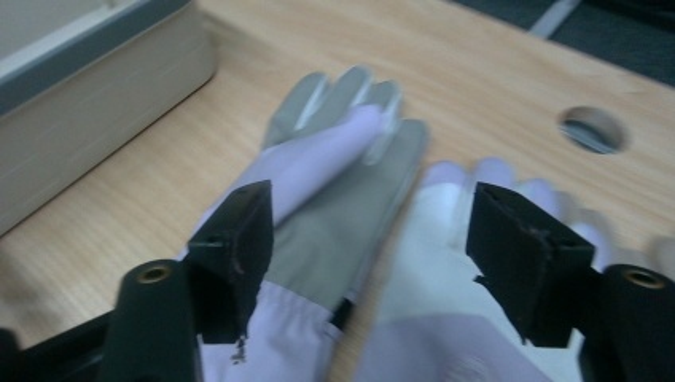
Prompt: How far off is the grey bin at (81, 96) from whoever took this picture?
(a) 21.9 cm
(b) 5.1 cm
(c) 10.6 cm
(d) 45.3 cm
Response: a

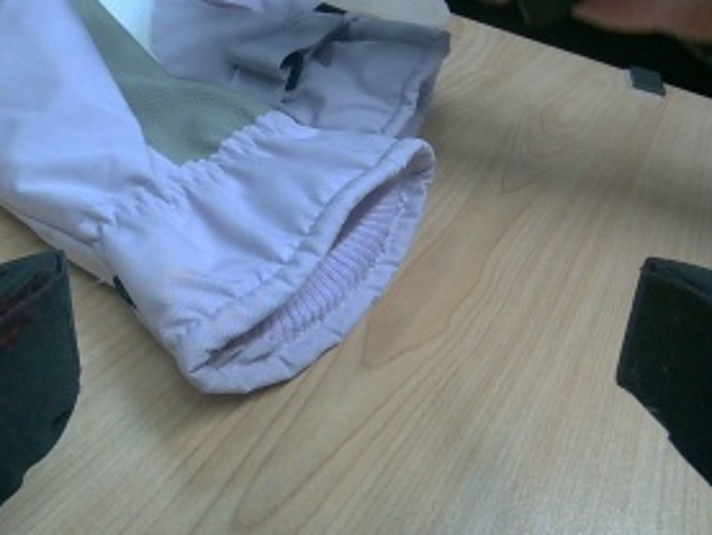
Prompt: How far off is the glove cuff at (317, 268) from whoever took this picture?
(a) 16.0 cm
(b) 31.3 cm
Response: a

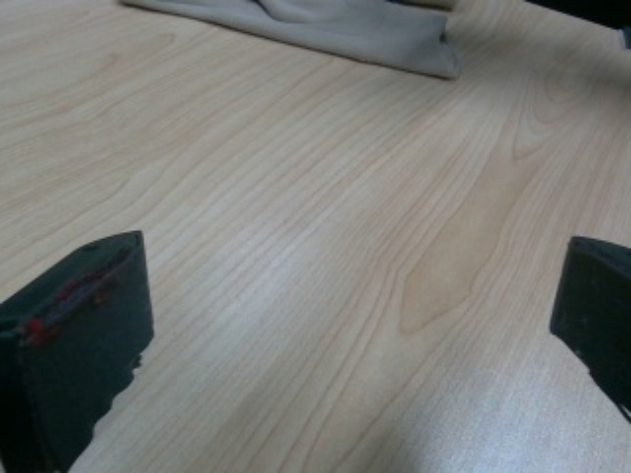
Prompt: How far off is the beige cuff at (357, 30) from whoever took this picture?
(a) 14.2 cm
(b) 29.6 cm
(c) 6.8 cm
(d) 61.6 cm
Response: b

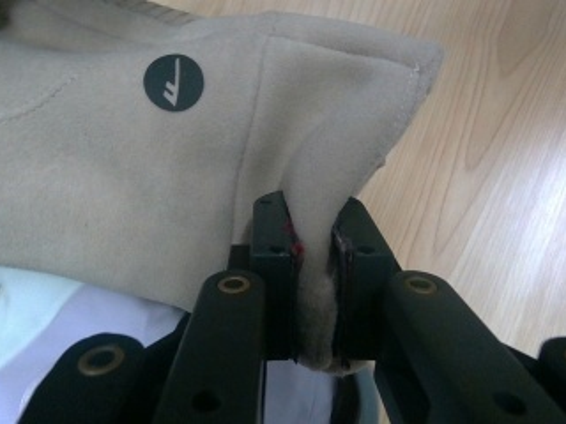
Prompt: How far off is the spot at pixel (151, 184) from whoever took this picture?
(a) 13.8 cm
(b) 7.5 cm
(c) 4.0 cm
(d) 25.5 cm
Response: a

